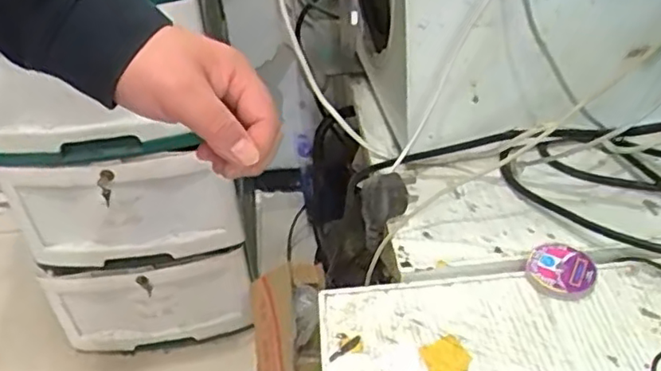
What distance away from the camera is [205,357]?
4.540 ft

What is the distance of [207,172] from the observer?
1.112 m

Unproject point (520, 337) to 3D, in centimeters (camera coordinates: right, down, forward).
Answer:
(12.7, 10.2, 42.5)

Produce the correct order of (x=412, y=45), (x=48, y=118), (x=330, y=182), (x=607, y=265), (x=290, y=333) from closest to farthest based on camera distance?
(x=607, y=265) < (x=412, y=45) < (x=48, y=118) < (x=290, y=333) < (x=330, y=182)

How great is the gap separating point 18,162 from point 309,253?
81.1 cm

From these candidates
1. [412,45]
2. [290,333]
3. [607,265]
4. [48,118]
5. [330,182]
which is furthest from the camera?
[330,182]

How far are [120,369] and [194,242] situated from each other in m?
0.425

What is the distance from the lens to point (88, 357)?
56.84 inches

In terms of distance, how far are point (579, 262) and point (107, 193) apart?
850 millimetres

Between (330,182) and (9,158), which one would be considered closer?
(9,158)

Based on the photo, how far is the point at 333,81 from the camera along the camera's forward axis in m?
0.765

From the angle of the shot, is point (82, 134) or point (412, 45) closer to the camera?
point (412, 45)

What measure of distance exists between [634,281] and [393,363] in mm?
188

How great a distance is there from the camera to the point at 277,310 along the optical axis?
1.255 m

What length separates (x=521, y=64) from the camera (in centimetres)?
52.8

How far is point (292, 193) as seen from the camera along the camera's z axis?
1812 millimetres

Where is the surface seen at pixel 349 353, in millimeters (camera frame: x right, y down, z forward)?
(12, 112, 421)

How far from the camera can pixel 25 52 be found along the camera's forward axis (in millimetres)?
398

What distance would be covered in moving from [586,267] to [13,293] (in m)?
1.587

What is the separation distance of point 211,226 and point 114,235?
0.177 m

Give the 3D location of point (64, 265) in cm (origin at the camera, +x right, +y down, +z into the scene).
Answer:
(-51.8, 15.6, 123.5)

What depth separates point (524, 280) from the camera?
0.462 metres
